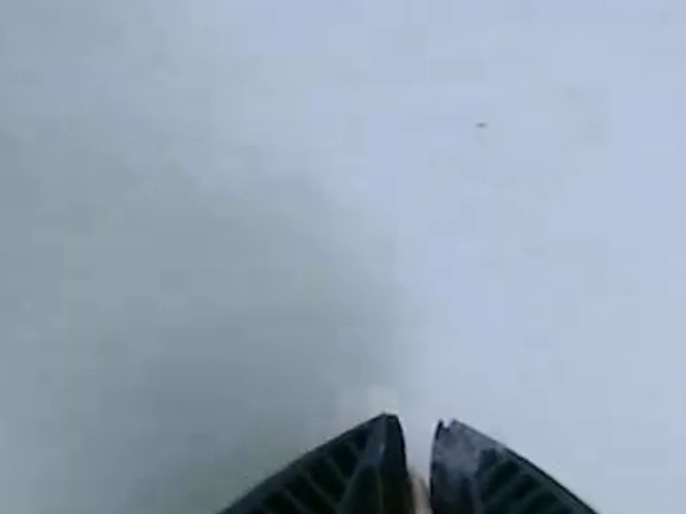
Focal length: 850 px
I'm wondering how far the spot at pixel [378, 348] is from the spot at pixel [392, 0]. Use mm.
60 millimeters
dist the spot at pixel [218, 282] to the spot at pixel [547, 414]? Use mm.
65 millimeters
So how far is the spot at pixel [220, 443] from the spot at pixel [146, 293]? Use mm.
31 millimeters
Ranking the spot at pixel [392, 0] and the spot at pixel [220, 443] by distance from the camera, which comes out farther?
The spot at pixel [220, 443]
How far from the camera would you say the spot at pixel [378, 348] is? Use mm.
157 millimeters
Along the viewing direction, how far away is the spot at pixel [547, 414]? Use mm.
156 millimeters
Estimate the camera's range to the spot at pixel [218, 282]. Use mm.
157 millimeters
